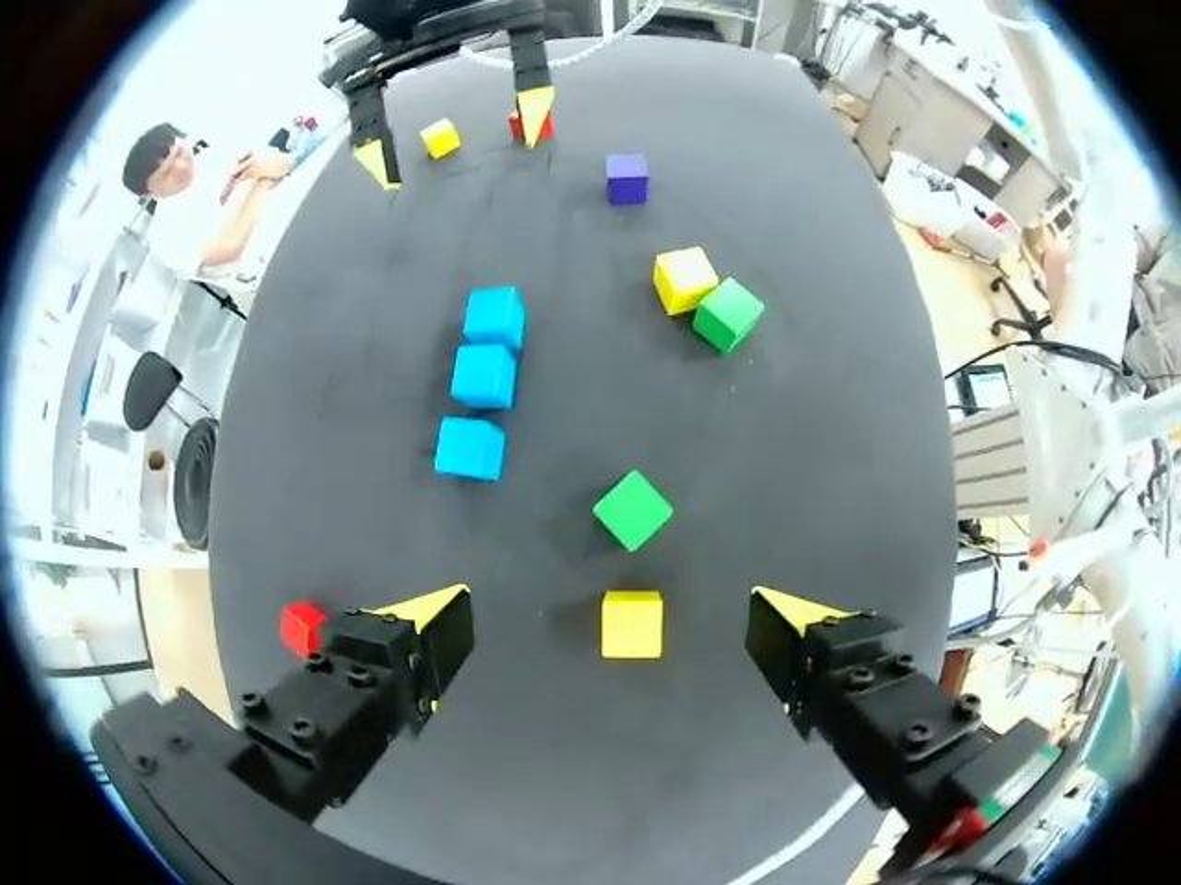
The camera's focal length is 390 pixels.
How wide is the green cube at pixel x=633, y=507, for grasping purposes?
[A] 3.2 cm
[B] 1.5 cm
[A]
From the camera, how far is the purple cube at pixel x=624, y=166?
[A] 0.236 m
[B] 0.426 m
[A]
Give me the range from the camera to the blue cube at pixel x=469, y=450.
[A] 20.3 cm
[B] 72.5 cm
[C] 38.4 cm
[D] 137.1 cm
[A]
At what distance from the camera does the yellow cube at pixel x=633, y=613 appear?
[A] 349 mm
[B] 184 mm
[B]
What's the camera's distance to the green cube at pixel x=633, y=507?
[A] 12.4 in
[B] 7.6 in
[B]
